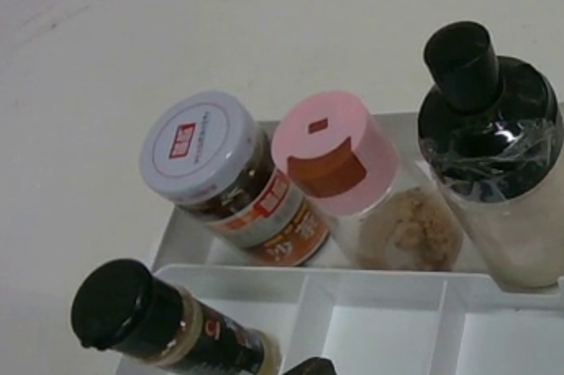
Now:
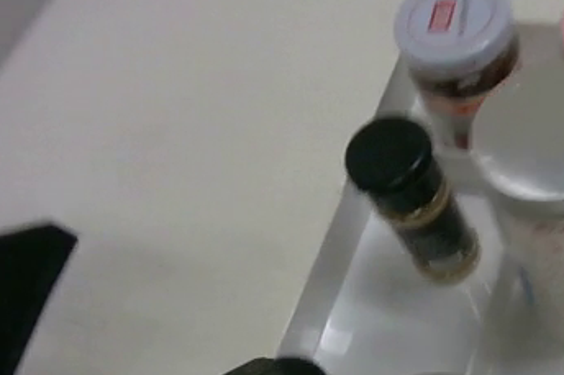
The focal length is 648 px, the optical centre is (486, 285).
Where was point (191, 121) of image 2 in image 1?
[25, 251]
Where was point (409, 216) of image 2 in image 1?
[163, 353]
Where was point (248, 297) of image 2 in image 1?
out of view
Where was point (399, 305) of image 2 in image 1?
out of view
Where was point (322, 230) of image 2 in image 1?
hidden
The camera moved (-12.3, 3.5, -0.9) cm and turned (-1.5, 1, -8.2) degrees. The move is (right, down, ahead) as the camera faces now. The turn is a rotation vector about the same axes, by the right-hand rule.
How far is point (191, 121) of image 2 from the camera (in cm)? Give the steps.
Match in image 1: (25, 251)
Lens distortion: too large to triangulate
Estimated depth ≈ 47.4 cm
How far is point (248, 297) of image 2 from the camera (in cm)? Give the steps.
Match in image 1: out of view, so can't triangulate
Estimated depth ≈ 39.8 cm
